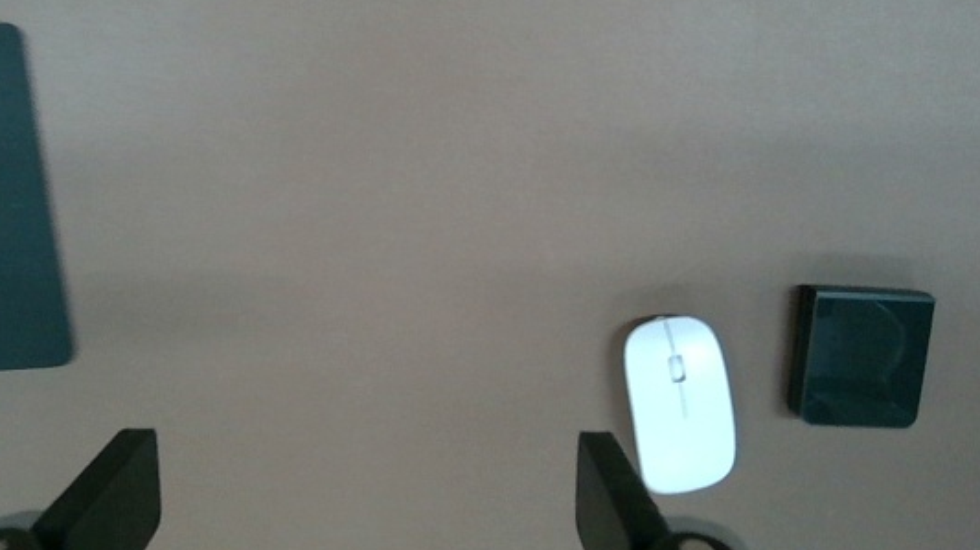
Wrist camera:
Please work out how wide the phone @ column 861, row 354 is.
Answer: Approximately 7.5 centimeters.
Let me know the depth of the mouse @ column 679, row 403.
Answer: 41.6 centimeters.
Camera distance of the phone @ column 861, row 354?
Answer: The phone @ column 861, row 354 sits about 41.4 centimeters away.
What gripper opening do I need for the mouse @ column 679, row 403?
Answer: Something like 5.9 centimeters.
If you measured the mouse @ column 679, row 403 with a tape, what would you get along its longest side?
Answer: About 10.8 centimeters, I think.
